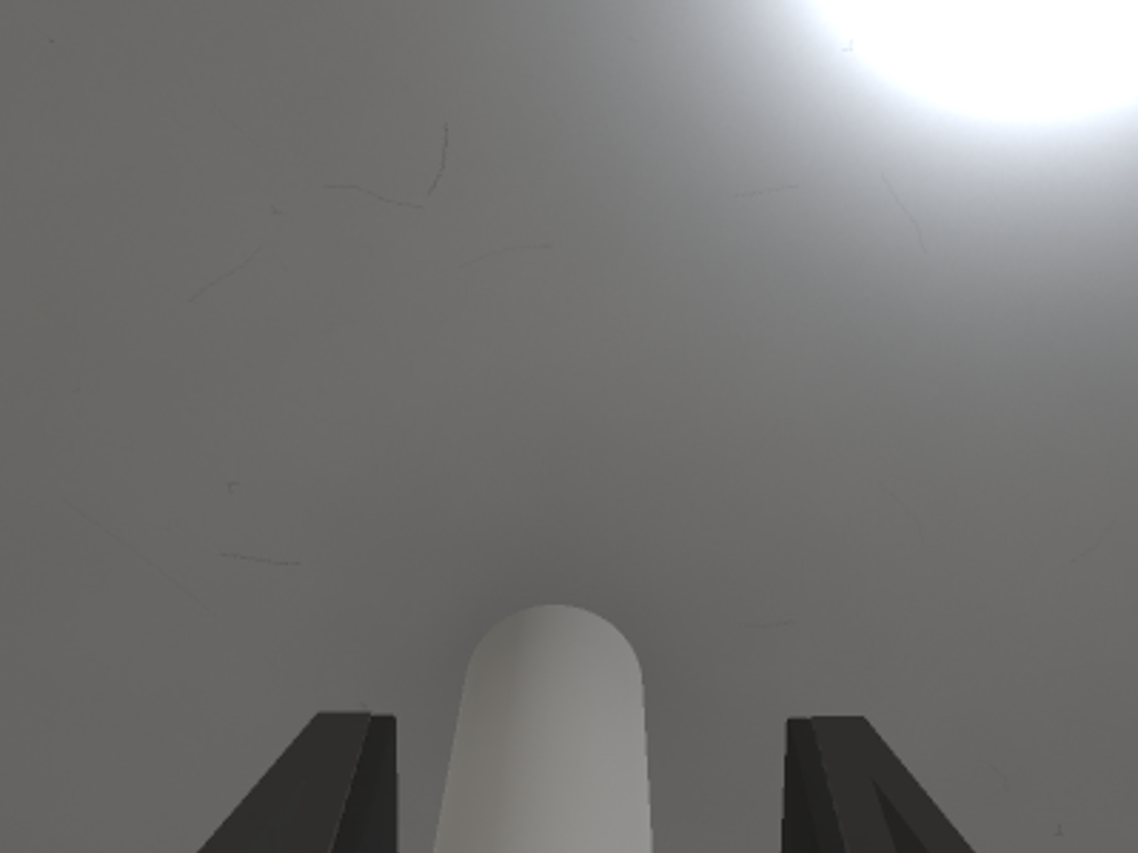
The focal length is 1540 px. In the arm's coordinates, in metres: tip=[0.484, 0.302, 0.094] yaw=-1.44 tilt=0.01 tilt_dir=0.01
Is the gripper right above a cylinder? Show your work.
Cylinder: at (546, 805)
Going straight down, the gripper lands at: (594, 417)
Gap right in the image ≈ -0.005 m
Gap up in the image ≈ -0.029 m
Image right, in the arm's axes = (cos(yaw), sin(yaw)) = (cos(-1.44), sin(-1.44)) = (0.130, -0.991)
Image up, in the arm's axes = (-sin(yaw), cos(yaw)) = (0.991, 0.130)
Move = gap right × image right + gap up × image up = -0.005 × (0.130, -0.991) + (-0.029) × (0.991, 0.130) = (-0.029, 0.001) m
Target = tip + move = (0.484, 0.302) + (-0.029, 0.001) = (0.455, 0.303) m
Distance to move = √((-0.029)² + 0.001²) = 0.029 m
Lined up (within 0.02 m)? 0.029 ≥ 0.02, so no
